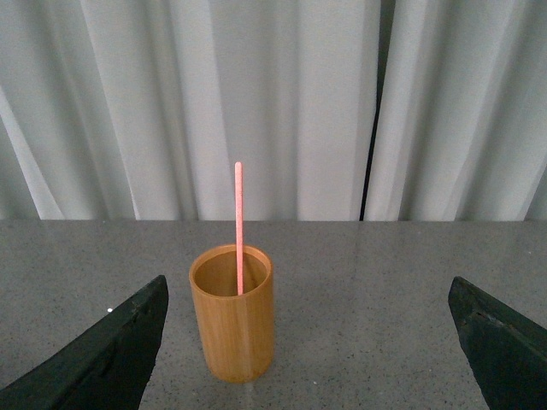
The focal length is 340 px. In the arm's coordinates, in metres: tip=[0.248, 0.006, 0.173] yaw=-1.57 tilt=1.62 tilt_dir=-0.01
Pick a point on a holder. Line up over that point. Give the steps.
Holder: at (232, 313)
Where the gripper would land: below the image
Offset right in the image ≈ -0.049 m
Offset up in the image ≈ 0.151 m
Image right, in the arm's axes = (cos(yaw), sin(yaw)) = (cos(-1.57), sin(-1.57)) = (0.001, -1.000)
Image up, in the arm's axes = (-sin(yaw), cos(yaw)) = (1.000, 0.001)
Move = offset right * image right + offset up * image up = -0.049 * (0.001, -1.000) + 0.151 * (1.000, 0.001) = (0.151, 0.049) m
Goal = tip + move = (0.248, 0.006) + (0.151, 0.049) = (0.399, 0.055) m
Distance to move = sqrt(0.151^2 + 0.049^2) = 0.159 m
Lined up to begin with (within 0.02 m)? 0.159 >= 0.02, so no
